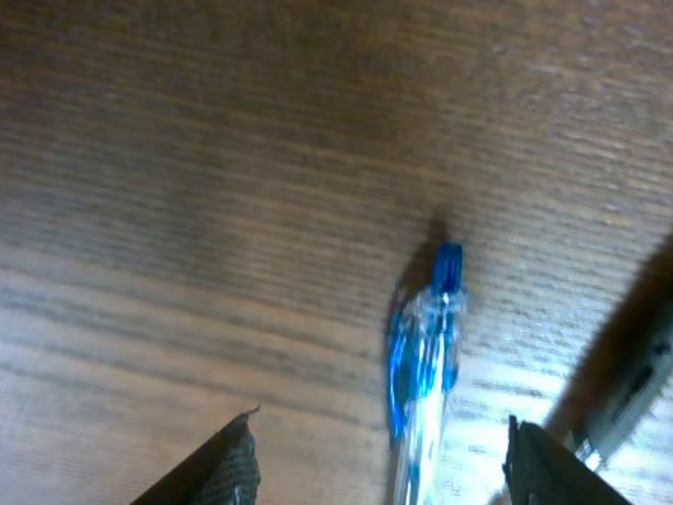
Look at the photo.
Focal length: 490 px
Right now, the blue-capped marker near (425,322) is 3 centimeters from the gripper tips.
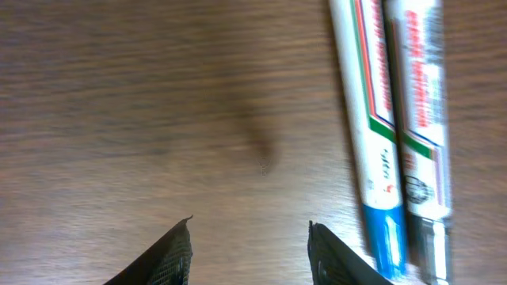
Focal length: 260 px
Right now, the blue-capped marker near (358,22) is 9 centimeters from the gripper tips.
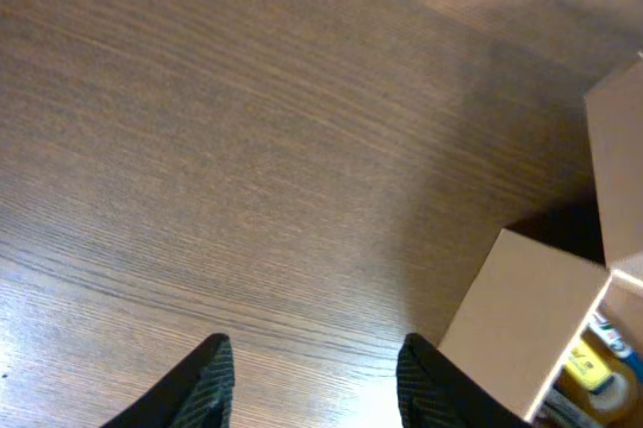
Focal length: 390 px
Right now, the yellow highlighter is 31 centimeters from the gripper tips.
